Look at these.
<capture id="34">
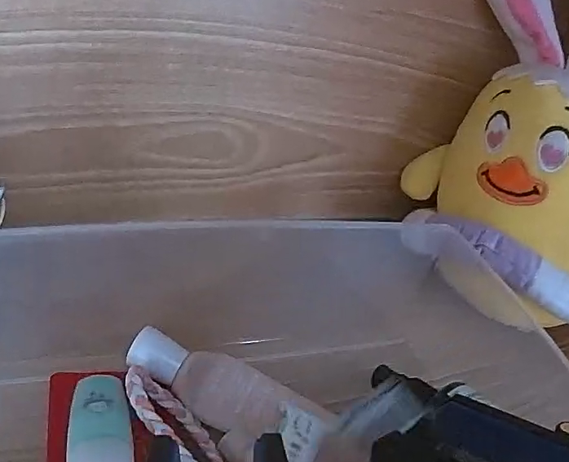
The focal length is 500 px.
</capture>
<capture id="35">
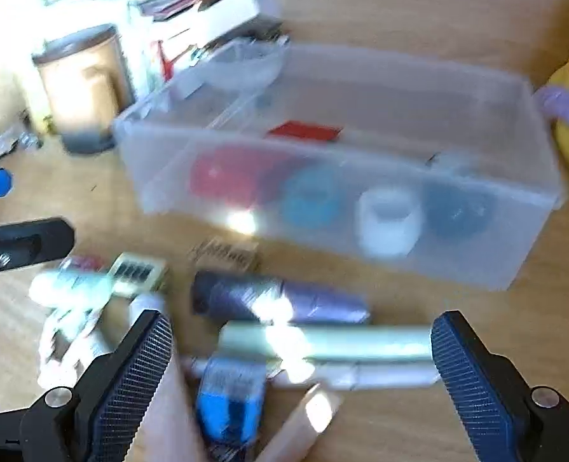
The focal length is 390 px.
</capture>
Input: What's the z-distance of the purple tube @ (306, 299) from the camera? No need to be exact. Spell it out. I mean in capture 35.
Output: Nineteen centimetres.
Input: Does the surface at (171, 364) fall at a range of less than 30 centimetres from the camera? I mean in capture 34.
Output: Yes.
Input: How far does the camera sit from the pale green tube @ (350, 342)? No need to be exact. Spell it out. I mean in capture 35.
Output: Eighteen centimetres.
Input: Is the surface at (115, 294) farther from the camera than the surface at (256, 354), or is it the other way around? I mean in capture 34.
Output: The surface at (256, 354).
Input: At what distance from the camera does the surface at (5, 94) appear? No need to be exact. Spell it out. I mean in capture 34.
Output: Twenty-three centimetres.
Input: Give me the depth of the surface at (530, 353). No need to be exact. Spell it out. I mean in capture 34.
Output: Twenty-one centimetres.
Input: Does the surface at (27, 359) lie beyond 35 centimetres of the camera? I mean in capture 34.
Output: No.
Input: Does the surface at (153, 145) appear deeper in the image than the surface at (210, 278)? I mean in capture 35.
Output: Yes.
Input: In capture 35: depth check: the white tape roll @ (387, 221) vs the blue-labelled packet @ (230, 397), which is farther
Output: The white tape roll.
